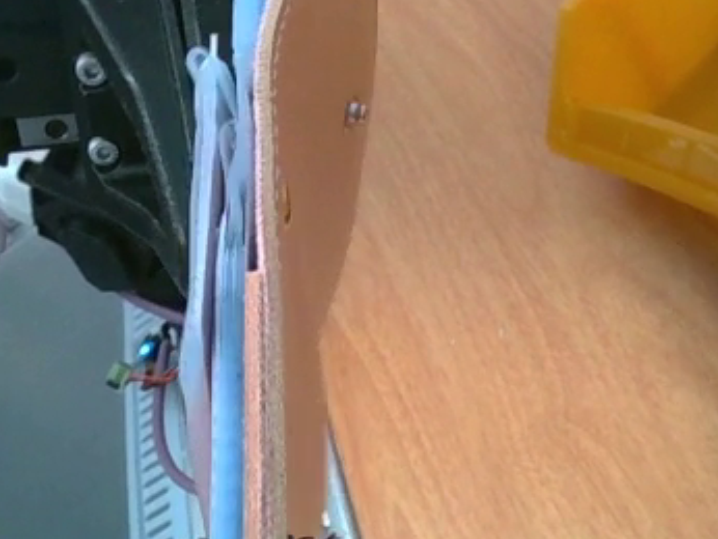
Tell me which of point (370,264) and point (636,57) sits nearer to the lens. Format: JSON Answer: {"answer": "point (636,57)"}
Point (567,452) from point (509,446), distance, in cm? Format: JSON Answer: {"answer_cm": 2.5}
Camera distance of point (636,359), in cm? Format: JSON Answer: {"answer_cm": 34.7}
What depth would a depth sensor at the camera report for point (239,533), in cm? Format: JSON Answer: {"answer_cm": 7.6}
What depth does the camera see point (642,224) at, in cm? Format: JSON Answer: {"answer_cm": 38.4}
Point (636,57) from point (370,264), distance, in cm? Format: JSON Answer: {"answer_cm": 16.8}
distance from camera to point (567,452), in cm? Format: JSON Answer: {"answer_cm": 33.9}
Along the viewing direction, how far away is point (509,446), in cm? Format: JSON Answer: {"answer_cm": 35.4}
